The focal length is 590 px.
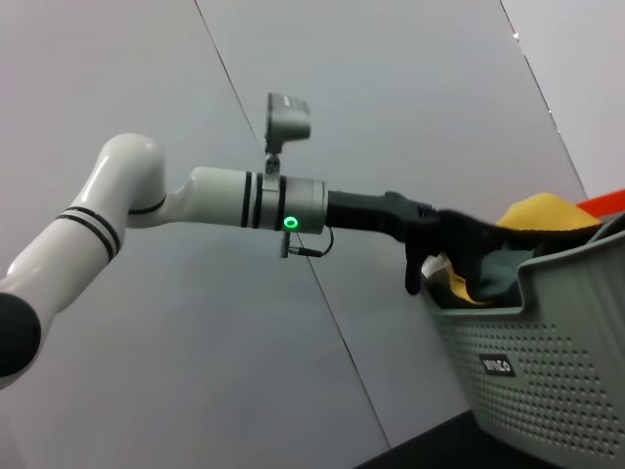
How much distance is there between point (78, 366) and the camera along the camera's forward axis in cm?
66.2

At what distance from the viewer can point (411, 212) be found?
22.52 inches

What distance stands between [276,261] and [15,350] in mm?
363

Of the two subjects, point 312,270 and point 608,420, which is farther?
point 312,270

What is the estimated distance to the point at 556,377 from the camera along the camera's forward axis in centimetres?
49.0

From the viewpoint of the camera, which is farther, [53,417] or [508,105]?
[508,105]

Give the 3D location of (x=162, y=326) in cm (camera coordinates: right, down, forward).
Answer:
(-18.1, 10.5, 68.4)

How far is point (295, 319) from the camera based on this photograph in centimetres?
71.3

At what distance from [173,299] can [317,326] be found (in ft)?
0.572

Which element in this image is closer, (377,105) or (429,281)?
(429,281)

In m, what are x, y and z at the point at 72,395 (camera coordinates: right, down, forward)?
(-0.271, 0.175, 0.656)

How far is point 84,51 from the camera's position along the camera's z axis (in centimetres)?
72.2

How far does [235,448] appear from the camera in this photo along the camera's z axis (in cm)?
67.7

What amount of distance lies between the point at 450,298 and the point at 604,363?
6.81 inches

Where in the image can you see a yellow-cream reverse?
(532, 220)

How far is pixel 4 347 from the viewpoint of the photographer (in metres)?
0.388

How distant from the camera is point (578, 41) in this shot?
0.753m

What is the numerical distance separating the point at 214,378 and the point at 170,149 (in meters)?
0.279
